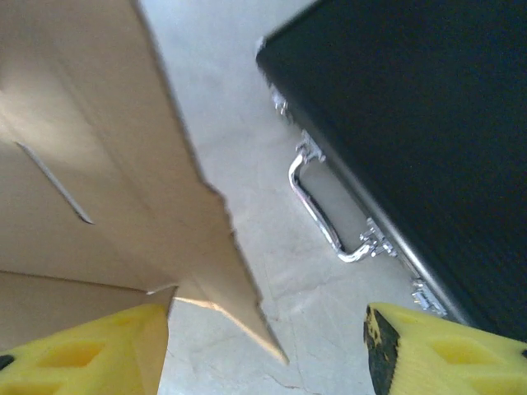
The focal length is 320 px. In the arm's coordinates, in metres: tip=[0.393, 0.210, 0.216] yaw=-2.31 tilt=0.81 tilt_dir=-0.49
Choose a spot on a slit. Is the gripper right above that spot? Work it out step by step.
Slit: at (44, 169)
Going straight down, the gripper lands at: (322, 310)
Gap right in the picture ≈ -0.070 m
Gap up in the picture ≈ 0.049 m
Picture right, in the arm's axes = (cos(yaw), sin(yaw)) = (cos(-2.31), sin(-2.31)) = (-0.674, -0.739)
Picture up, in the arm's axes = (-sin(yaw), cos(yaw)) = (0.739, -0.674)
Move = gap right · picture right + gap up · picture up = -0.070 · (-0.674, -0.739) + 0.049 · (0.739, -0.674) = (0.083, 0.019) m
Goal = tip + move = (0.393, 0.210) + (0.083, 0.019) = (0.476, 0.229) m
Length of the move = √(0.083² + 0.019²) = 0.085 m
Lined up (within 0.02 m)? 0.085 ≥ 0.02, so no
